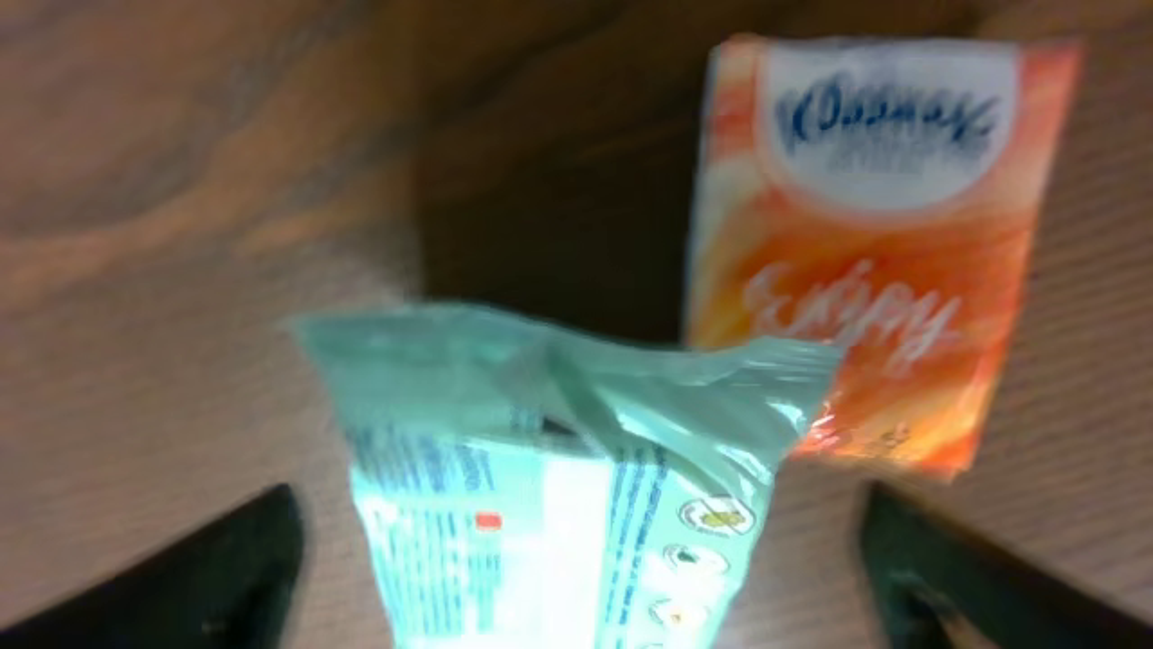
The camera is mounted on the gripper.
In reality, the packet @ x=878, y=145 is 2.0 inches wide.
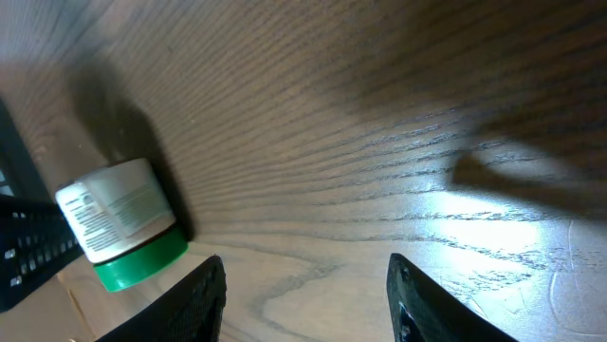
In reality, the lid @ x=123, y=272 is 0.9 inches wide.
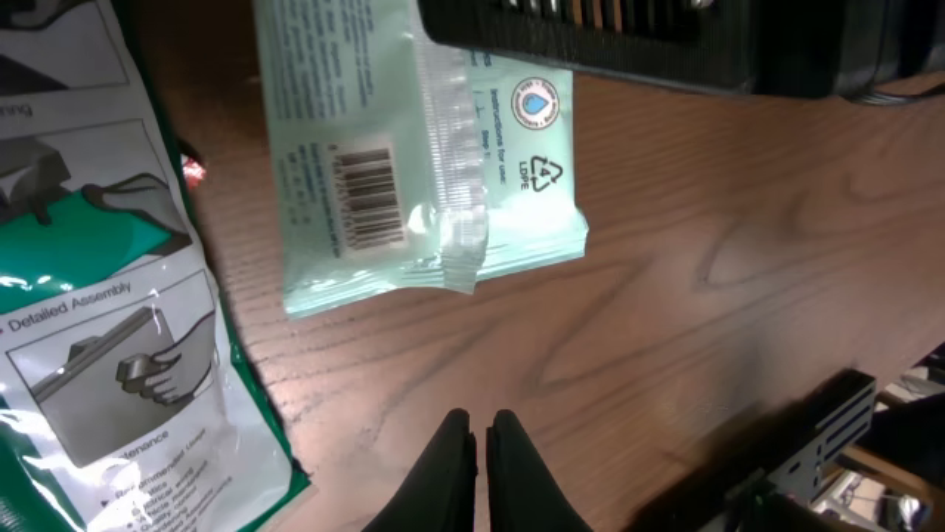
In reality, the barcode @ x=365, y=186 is 0.5 inches wide.
